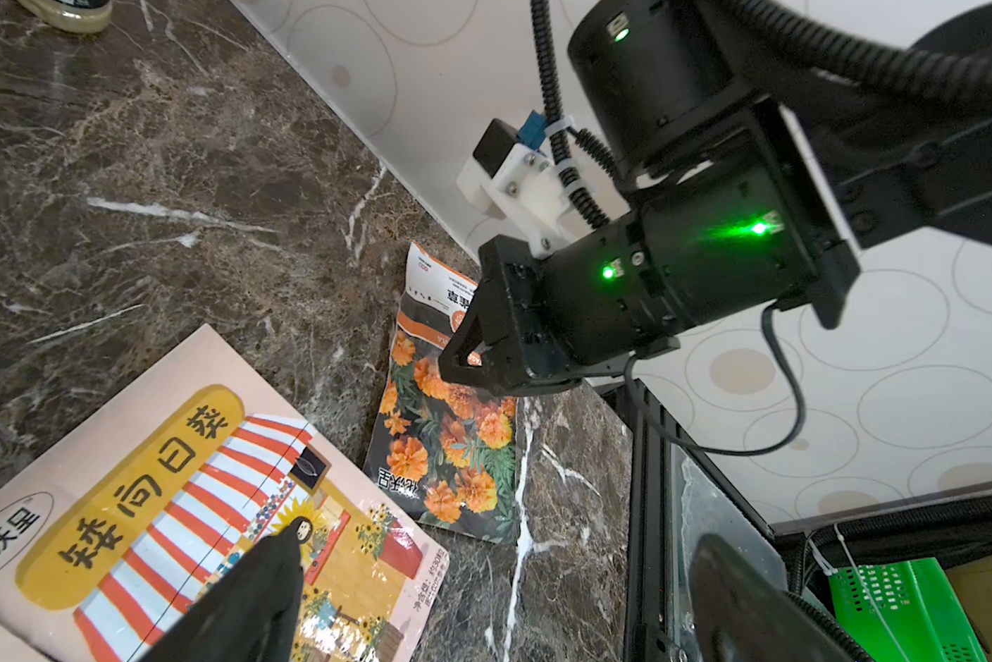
Is the marigold packet at <441, 449> left or right of the robot hand?
left
If the gripper moves 60 millimetres in the direction it points, is it still short of the marigold packet at <441, 449>, or not? (yes/no)
yes
